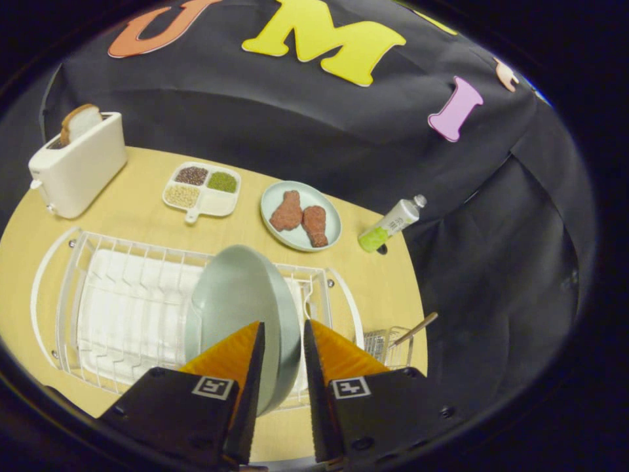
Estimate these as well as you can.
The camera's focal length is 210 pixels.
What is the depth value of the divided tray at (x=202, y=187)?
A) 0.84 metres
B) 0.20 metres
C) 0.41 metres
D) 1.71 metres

C

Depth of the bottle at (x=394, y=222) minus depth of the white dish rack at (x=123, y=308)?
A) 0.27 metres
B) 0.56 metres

A

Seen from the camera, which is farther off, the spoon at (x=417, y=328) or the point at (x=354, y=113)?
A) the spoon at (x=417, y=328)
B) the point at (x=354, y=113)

B

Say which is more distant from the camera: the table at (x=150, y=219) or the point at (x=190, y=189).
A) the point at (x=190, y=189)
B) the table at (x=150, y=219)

A

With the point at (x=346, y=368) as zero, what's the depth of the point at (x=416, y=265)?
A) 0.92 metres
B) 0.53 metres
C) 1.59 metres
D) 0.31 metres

A

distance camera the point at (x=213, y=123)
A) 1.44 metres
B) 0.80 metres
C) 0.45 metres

C

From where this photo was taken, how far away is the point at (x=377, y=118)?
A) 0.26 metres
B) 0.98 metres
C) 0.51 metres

C

